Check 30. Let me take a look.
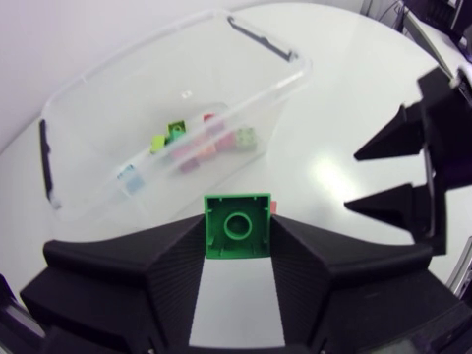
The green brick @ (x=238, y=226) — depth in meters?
Roughly 0.112 metres
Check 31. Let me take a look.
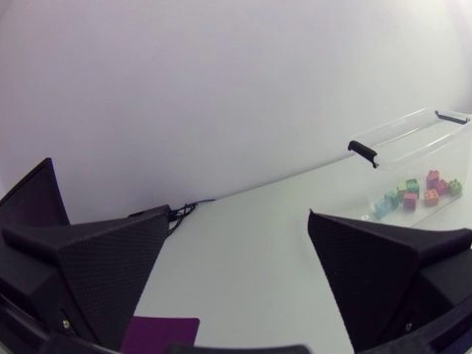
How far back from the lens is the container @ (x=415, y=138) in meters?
Roughly 0.415 metres
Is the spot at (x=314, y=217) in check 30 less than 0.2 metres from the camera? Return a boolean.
False
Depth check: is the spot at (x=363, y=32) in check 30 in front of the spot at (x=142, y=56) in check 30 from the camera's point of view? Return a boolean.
False
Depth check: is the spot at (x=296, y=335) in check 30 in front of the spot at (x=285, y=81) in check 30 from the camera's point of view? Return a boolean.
True
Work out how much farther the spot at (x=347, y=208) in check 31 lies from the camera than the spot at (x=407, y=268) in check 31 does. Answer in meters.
Roughly 0.474 metres
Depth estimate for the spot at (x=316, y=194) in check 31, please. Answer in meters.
Roughly 0.641 metres
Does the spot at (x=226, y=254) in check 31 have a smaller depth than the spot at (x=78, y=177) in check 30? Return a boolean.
False
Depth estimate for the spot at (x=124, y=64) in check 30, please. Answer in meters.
Roughly 0.234 metres
